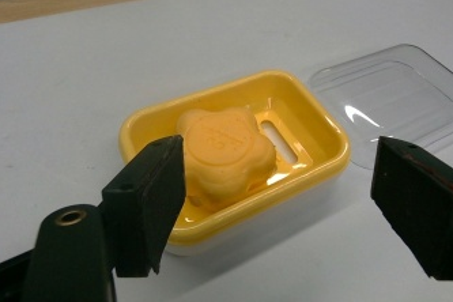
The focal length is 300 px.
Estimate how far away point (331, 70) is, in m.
0.281
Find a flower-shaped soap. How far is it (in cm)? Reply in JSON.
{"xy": [229, 153], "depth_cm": 16.1}
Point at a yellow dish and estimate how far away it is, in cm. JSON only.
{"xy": [313, 148], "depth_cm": 20.6}
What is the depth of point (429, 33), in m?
0.336
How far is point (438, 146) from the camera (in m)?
0.236
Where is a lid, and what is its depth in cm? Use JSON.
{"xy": [391, 94], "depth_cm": 26.8}
